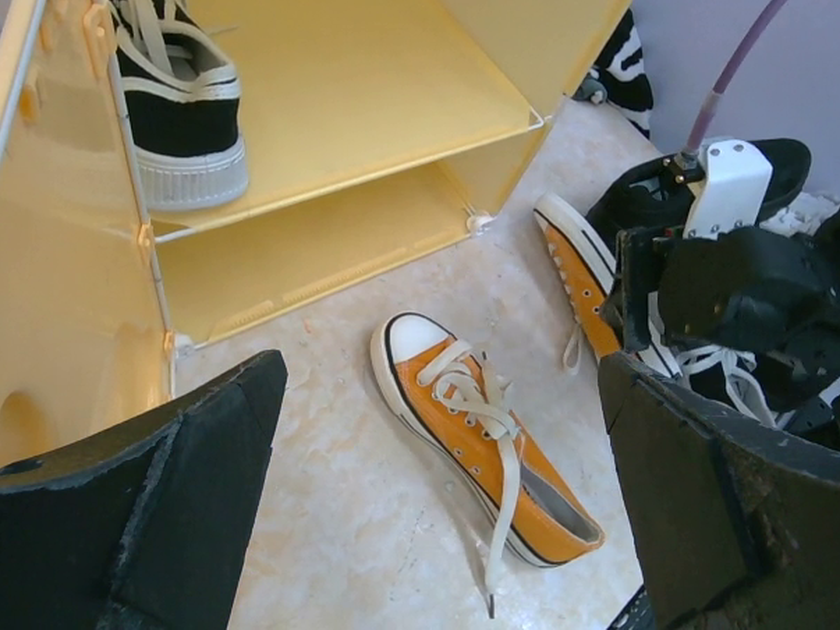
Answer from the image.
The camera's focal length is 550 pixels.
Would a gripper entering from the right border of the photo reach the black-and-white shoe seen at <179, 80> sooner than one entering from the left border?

no

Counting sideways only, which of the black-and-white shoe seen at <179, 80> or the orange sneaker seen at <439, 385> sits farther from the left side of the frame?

the orange sneaker

